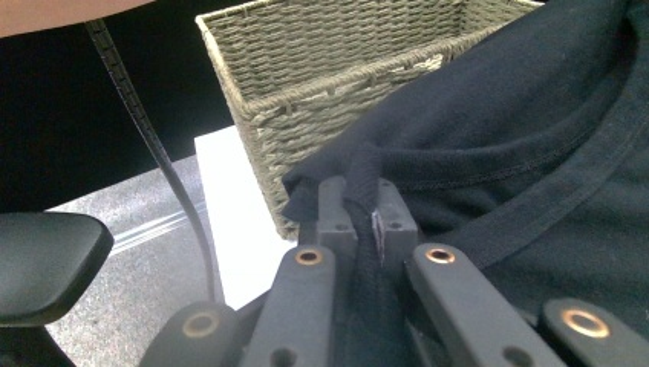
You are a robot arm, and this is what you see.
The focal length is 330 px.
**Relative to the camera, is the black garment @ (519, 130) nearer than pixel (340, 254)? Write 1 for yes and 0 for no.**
0

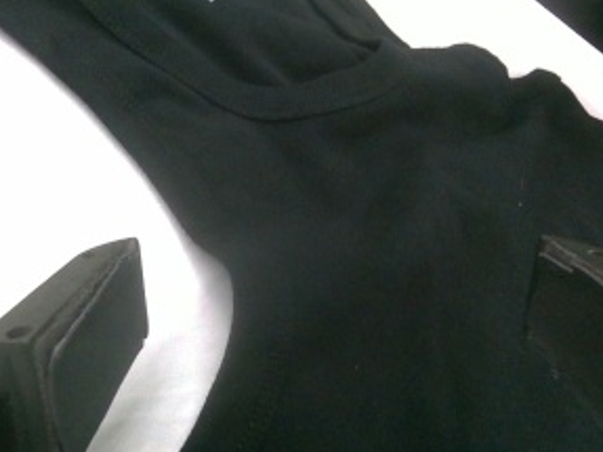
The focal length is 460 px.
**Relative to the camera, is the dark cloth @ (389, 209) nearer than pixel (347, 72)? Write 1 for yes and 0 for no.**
1

